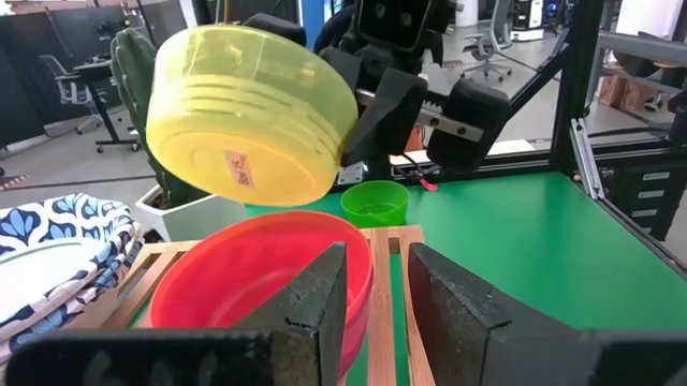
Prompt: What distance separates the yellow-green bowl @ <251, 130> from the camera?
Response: 15.8 centimetres.

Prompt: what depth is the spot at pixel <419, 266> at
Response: 9.1 centimetres.

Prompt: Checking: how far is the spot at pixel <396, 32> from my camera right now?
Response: 24.0 centimetres.

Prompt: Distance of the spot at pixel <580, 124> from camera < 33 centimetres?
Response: No.

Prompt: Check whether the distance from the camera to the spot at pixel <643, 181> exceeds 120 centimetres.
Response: No.

